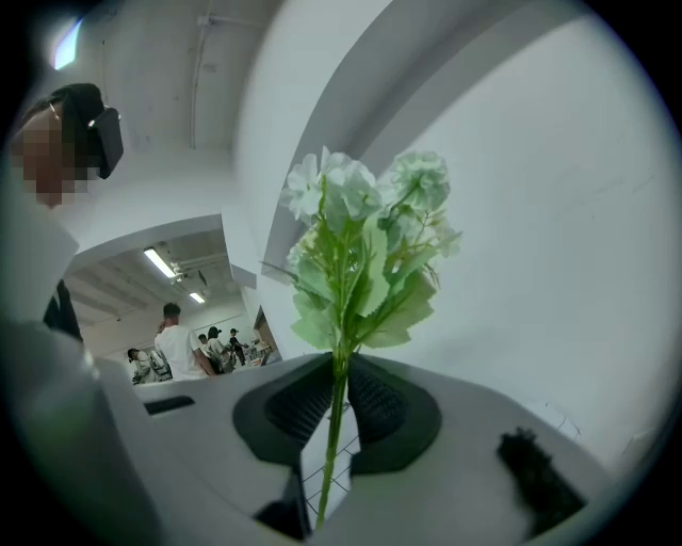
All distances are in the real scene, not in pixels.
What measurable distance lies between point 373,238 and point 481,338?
36.4 centimetres

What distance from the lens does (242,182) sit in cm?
100.4

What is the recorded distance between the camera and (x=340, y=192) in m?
0.100

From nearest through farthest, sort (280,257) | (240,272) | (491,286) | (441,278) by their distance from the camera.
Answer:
1. (491,286)
2. (441,278)
3. (280,257)
4. (240,272)

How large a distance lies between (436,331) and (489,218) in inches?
11.06

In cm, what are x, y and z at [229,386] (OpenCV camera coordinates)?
(-4.9, 5.0, 5.2)

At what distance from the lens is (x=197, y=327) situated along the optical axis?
13.442ft

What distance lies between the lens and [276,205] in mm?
533

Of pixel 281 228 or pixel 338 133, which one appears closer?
pixel 338 133

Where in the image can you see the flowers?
(362, 261)

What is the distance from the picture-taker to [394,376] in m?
0.071

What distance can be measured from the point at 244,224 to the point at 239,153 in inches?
24.62

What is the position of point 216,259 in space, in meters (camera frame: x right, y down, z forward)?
(-2.570, -0.252, 2.760)

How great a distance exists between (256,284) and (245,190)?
72.0cm

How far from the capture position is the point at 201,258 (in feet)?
8.123

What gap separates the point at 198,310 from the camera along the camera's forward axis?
4263mm

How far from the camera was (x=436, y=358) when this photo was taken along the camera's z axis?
1.205 ft

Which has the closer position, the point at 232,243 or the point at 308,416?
the point at 308,416
